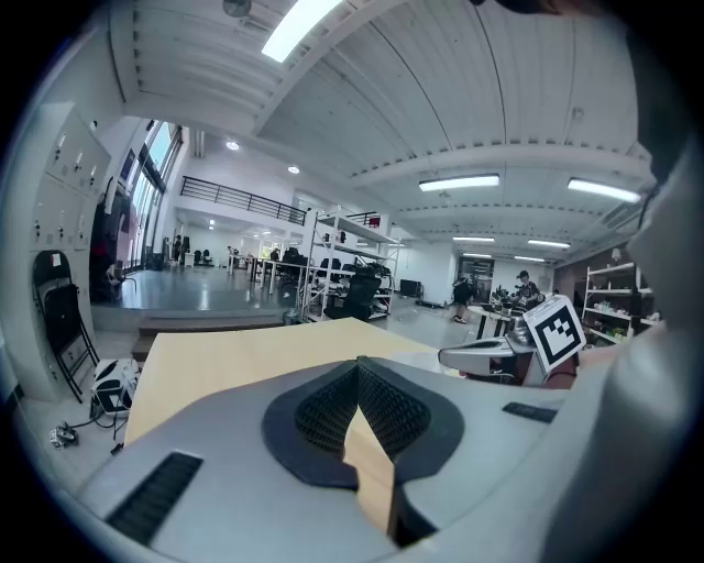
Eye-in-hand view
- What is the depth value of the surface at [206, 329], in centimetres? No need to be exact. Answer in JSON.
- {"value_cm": 151}
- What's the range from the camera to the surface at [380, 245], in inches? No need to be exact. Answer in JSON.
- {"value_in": 155}
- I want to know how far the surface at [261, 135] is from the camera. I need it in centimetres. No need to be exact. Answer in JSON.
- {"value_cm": 158}
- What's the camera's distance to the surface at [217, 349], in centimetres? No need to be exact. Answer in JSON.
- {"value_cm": 42}
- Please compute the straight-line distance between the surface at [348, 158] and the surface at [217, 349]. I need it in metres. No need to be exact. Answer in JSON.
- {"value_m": 2.84}
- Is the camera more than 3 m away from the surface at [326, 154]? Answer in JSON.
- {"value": false}
